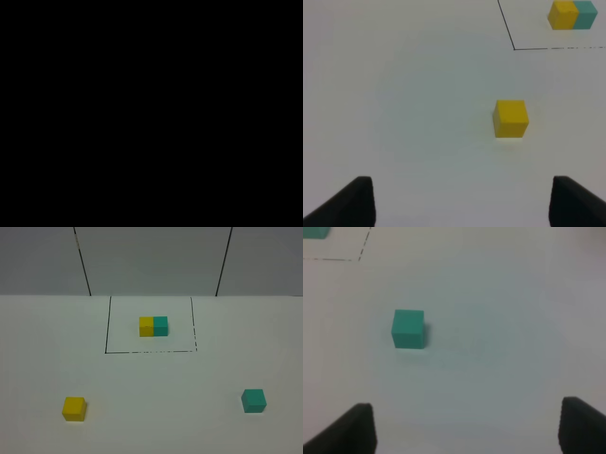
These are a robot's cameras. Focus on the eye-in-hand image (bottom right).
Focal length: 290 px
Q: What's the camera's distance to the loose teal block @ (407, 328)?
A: 0.377 m
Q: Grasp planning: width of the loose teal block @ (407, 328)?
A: 0.042 m
